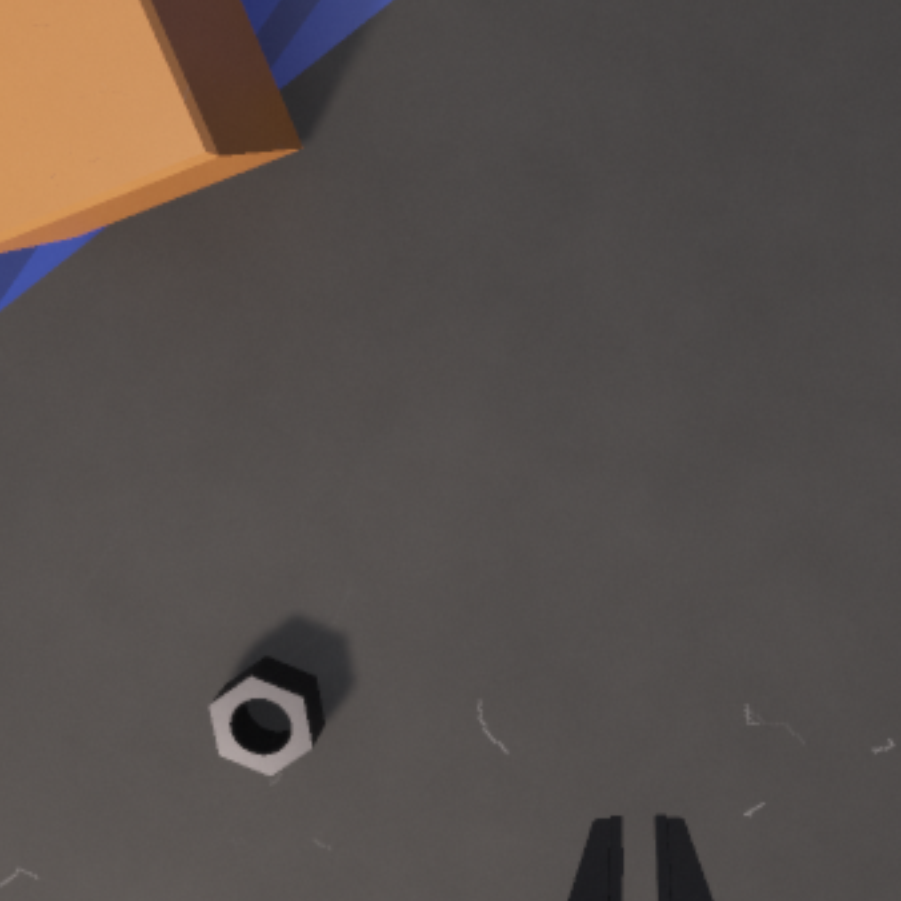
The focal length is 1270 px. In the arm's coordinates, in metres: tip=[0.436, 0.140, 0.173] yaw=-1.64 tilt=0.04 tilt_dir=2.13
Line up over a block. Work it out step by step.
Block: pixel (49, 49)
Where the gripper would land: (648, 627)
Gap right in the image ≈ -0.085 m
Gap up in the image ≈ 0.111 m
Image right, in the arm's axes = (cos(yaw), sin(yaw)) = (cos(-1.64), sin(-1.64)) = (-0.069, -0.998)
Image up, in the arm's axes = (-sin(yaw), cos(yaw)) = (0.998, -0.069)
Move = gap right * image right + gap up * image up = -0.085 * (-0.069, -0.998) + 0.111 * (0.998, -0.069) = (0.117, 0.077) m
Goal = tip + move = (0.436, 0.140) + (0.117, 0.077) = (0.553, 0.217) m
Distance to move = sqrt(0.117^2 + 0.077^2) = 0.140 m
Already lined up (within 0.02 m)? 0.140 >= 0.02, so no
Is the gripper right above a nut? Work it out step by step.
Nut: pixel (257, 739)
Where the gripper would land: (648, 627)
Gap right in the image ≈ -0.081 m
Gap up in the image ≈ -0.023 m
Image right, in the arm's axes = (cos(yaw), sin(yaw)) = (cos(-1.64), sin(-1.64)) = (-0.069, -0.998)
Image up, in the arm's axes = (-sin(yaw), cos(yaw)) = (0.998, -0.069)
Move = gap right * image right + gap up * image up = -0.081 * (-0.069, -0.998) + (-0.023) * (0.998, -0.069) = (-0.017, 0.082) m
Goal = tip + move = (0.436, 0.140) + (-0.017, 0.082) = (0.419, 0.222) m
Distance to move = sqrt((-0.017)^2 + 0.082^2) = 0.084 m
Lined up (within 0.02 m)? 0.084 >= 0.02, so no
